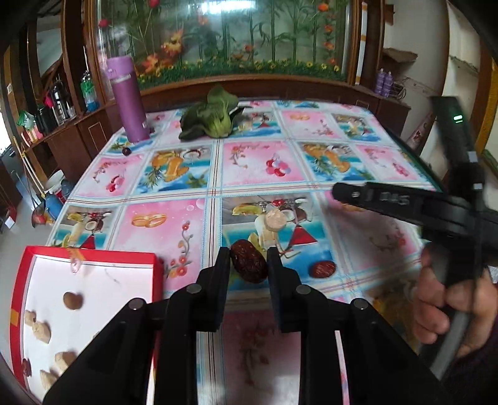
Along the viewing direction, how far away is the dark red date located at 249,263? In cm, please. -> 11.1 centimeters.
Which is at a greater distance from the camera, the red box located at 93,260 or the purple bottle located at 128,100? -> The purple bottle.
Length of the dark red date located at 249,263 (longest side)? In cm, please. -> 3.0 centimeters.
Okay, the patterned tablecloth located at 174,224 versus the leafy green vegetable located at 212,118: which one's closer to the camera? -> The patterned tablecloth.
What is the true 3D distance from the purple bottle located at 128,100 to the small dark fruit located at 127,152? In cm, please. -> 12.1 centimeters.
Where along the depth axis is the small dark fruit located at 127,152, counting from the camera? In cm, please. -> 34.3 centimeters.
